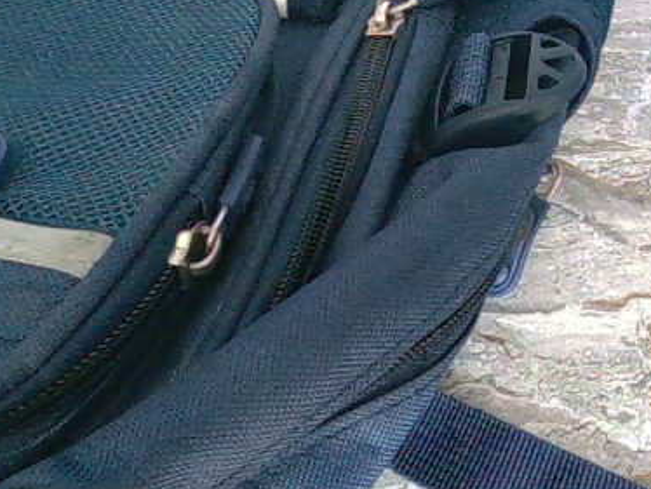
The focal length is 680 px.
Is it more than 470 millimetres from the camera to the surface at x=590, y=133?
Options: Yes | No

No

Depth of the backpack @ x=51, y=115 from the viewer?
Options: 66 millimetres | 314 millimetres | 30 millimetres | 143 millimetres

143 millimetres

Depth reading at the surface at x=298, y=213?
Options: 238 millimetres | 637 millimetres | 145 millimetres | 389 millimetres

145 millimetres

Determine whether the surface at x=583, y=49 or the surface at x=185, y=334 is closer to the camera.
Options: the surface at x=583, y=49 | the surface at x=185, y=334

the surface at x=185, y=334

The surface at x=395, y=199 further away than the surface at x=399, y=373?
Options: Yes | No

Yes

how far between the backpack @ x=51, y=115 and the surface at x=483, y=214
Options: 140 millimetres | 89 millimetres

89 millimetres

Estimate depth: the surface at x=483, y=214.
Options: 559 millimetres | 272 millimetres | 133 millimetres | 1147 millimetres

133 millimetres

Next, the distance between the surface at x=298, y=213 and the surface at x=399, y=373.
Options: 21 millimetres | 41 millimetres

41 millimetres

